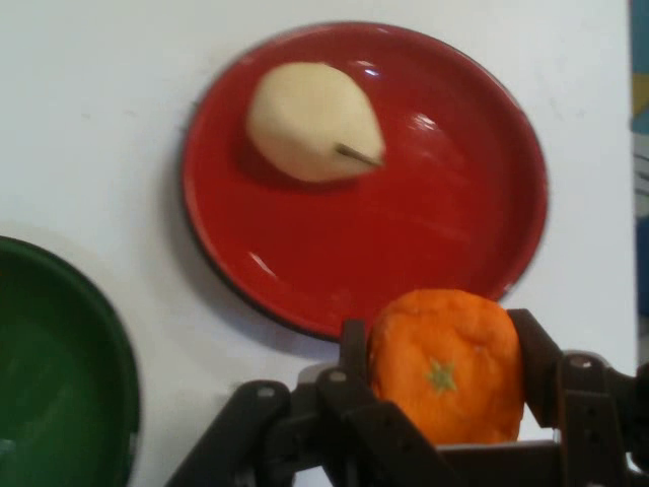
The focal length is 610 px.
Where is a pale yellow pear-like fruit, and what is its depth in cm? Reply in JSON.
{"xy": [310, 121], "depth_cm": 37.8}
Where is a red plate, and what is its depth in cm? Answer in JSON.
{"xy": [445, 224], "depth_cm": 42.5}
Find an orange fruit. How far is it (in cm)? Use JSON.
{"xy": [445, 365], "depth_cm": 15.7}
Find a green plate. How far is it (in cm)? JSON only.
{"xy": [62, 344], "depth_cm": 35.8}
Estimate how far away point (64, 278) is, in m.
0.349
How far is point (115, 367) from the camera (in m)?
0.340
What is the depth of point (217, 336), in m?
0.377
